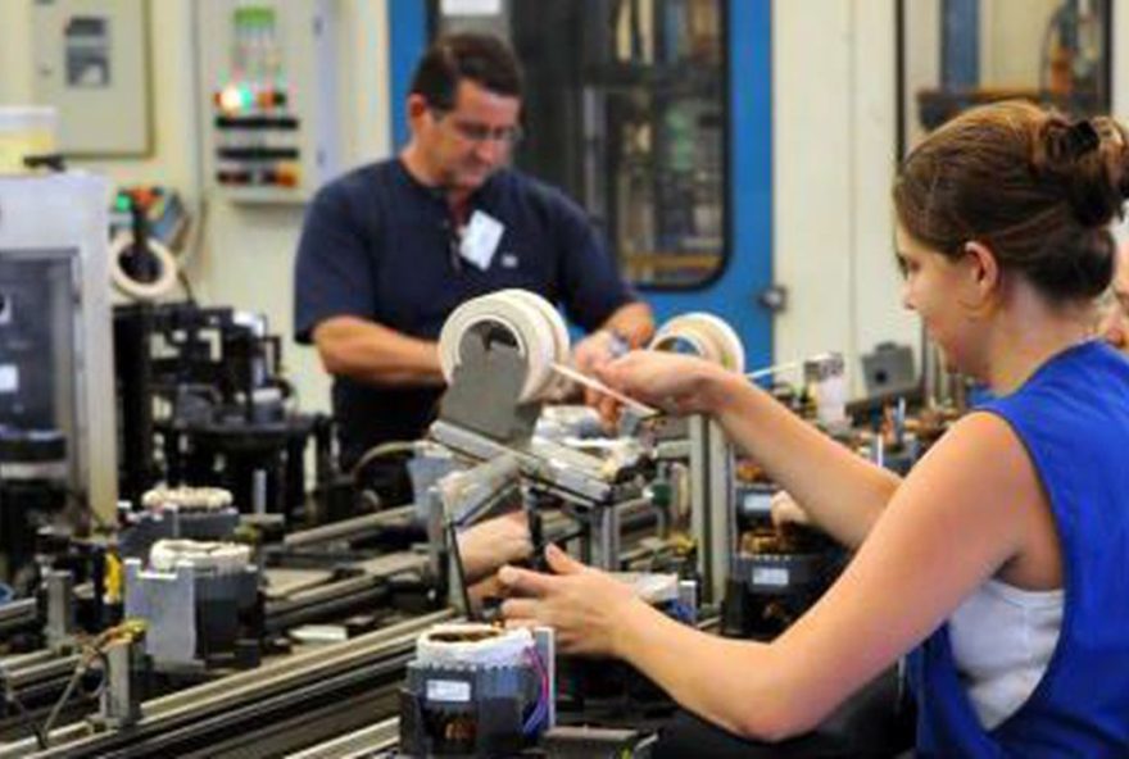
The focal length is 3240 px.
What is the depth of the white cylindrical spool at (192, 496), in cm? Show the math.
Opposite edges: (140, 498), (233, 498)
Actual size ≈ 9.8 cm
Size in the image = 233 - 140 = 93 px
Depth = focal length × actual size / size in the image = 3240 × 9.8 / 93 = 341.4 cm
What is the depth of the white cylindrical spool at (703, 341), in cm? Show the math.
Opposite edges: (654, 334), (745, 359)
Actual size ≈ 10.8 cm
Size in the image = √((745 - 654)² + (359 - 334)²) = 94 px
Depth = focal length × actual size / size in the image = 3240 × 10.8 / 94 = 372.3 cm
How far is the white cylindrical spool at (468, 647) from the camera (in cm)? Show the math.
Opposite edges: (416, 641), (534, 644)
Actual size ≈ 8.7 cm
Size in the image = √((534 - 416)² + (644 - 641)²) = 118 px
Depth = focal length × actual size / size in the image = 3240 × 8.7 / 118 = 238.9 cm
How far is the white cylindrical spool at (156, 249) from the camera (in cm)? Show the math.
Opposite edges: (108, 265), (178, 265)
Actual size ≈ 11.3 cm
Size in the image = 178 - 108 = 70 px
Depth = focal length × actual size / size in the image = 3240 × 11.3 / 70 = 523.0 cm
